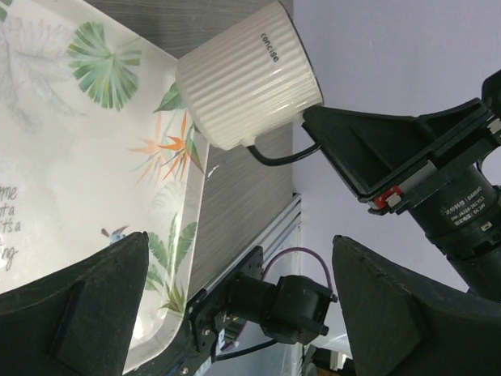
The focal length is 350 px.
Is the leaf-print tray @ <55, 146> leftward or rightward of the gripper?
Left
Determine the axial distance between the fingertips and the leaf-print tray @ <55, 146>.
109 mm
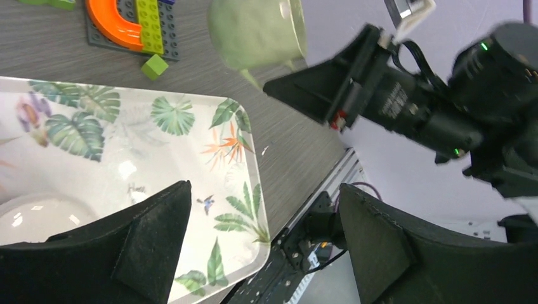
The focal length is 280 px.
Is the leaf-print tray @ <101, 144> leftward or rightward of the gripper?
Left
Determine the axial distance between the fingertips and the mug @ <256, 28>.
174 mm
